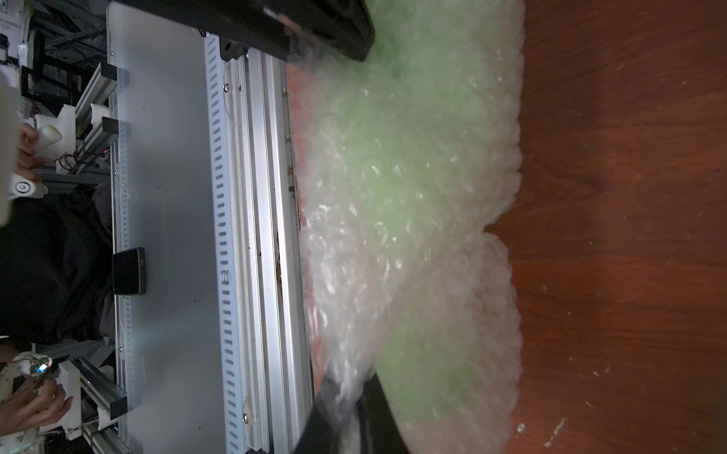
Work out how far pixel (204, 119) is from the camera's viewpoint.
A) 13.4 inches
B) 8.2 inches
A
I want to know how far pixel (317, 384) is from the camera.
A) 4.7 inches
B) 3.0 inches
B
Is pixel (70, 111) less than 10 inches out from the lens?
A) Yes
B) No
B
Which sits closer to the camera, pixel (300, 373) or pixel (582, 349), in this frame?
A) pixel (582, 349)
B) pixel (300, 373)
A
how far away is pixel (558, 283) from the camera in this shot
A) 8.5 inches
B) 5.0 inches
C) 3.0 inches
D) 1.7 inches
B
